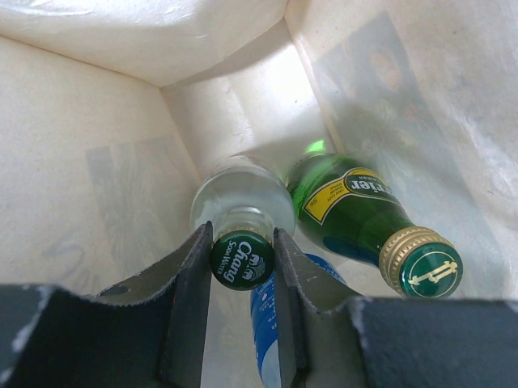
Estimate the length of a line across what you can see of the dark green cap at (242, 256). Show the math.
Actual size ~ 2.5 cm
Opposite edges: (242, 230), (242, 289)
Size in pixels = 289 - 230 = 59 px
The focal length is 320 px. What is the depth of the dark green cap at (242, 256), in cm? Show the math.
Depth = focal length * actual size / size in pixels = 320 * 2.5 / 59 = 13.6 cm
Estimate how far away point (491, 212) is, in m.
0.136
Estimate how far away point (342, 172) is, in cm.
19.7
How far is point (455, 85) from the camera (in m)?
0.111
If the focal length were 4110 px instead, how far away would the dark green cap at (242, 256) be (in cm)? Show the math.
Depth = focal length * actual size / size in pixels = 4110 * 2.5 / 59 = 174.2 cm
